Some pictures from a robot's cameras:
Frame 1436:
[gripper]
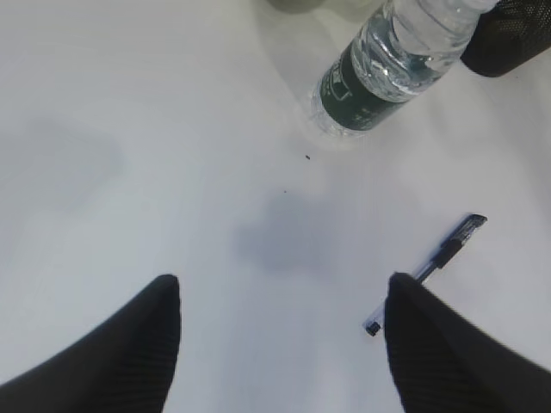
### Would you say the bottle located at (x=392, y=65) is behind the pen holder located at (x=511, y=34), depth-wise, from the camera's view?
No.

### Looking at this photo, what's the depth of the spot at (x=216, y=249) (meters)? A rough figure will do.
0.31 m.

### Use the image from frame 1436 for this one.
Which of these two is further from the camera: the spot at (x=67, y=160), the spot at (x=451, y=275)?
The spot at (x=451, y=275).

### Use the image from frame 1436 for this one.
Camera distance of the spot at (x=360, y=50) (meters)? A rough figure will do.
0.27 m.

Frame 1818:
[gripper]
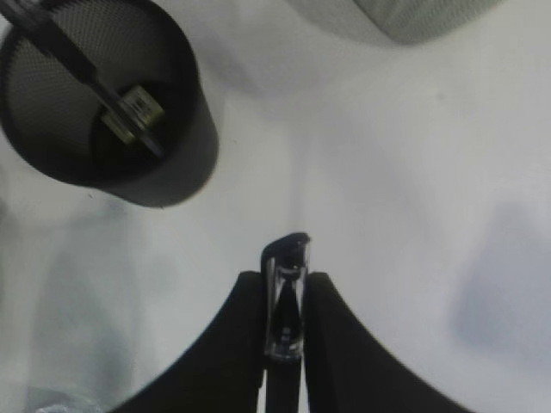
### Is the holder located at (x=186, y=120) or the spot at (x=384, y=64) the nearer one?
The holder located at (x=186, y=120).

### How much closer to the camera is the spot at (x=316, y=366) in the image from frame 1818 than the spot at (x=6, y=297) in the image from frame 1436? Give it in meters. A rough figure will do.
0.17 m.

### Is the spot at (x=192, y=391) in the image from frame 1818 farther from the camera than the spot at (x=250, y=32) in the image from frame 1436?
No.

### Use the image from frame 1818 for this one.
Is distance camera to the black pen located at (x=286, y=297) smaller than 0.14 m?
Yes.

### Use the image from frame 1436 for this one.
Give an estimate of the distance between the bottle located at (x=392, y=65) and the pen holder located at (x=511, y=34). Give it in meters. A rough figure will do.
0.18 m.

